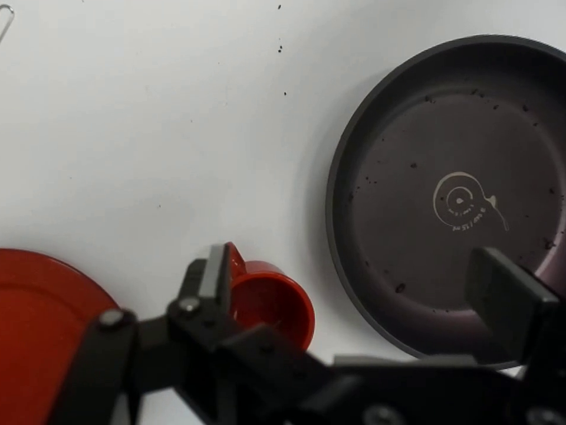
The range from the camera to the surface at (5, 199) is 418 mm.
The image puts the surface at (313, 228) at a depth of 451 mm.
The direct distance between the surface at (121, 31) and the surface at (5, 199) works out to 203 mm.
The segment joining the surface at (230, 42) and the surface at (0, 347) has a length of 381 mm.
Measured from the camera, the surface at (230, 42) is 433 mm away.
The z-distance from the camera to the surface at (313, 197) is 449 mm.
